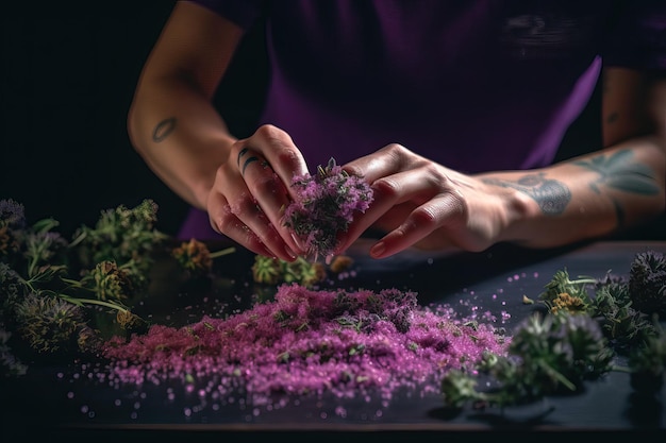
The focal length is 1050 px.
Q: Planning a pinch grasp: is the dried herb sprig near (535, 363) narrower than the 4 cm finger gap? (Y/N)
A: N
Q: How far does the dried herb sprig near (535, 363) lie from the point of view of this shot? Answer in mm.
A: 915 mm
